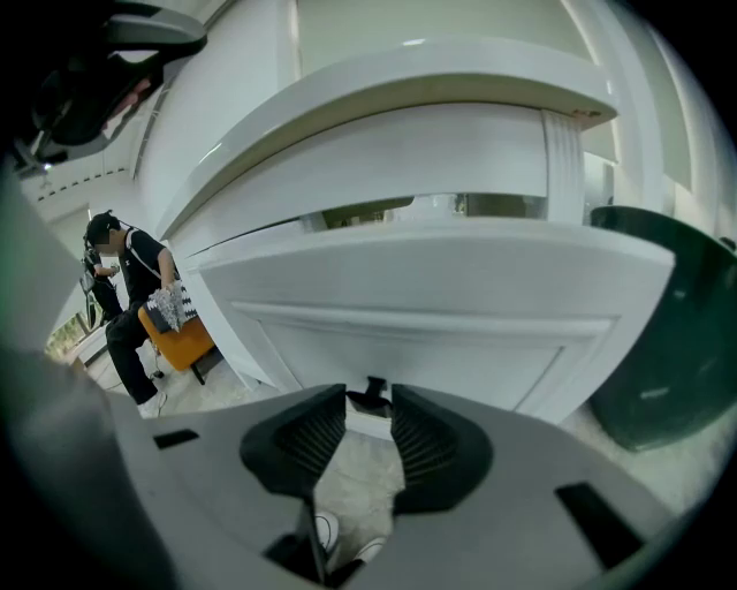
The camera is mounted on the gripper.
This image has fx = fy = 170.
### What depth would a depth sensor at the camera report for the surface at (266, 196)?
Roughly 7.7 inches.

### Looking at this photo, what's the depth of the surface at (355, 174)?
Roughly 6.1 inches.

### depth from camera for the surface at (326, 152)
Roughly 5.9 inches.

### Tell me how far it is between the surface at (367, 440) and the surface at (326, 152).
Roughly 28.1 inches.

### Report the depth difference of the surface at (220, 228) with respect to the surface at (242, 169).
Roughly 3.3 inches.

### How far are the surface at (355, 174) and the surface at (266, 196) from each other?
Roughly 5.2 inches.

